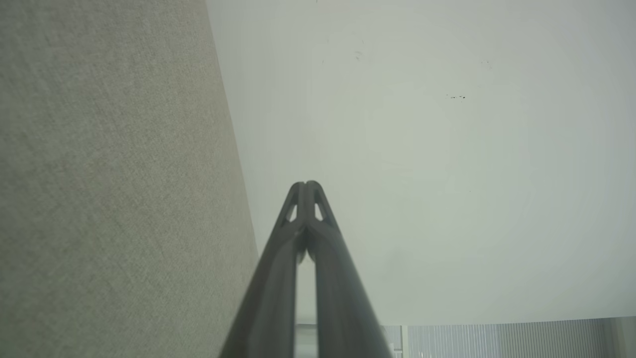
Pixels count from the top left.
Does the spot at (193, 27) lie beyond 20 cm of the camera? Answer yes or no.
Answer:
Yes.
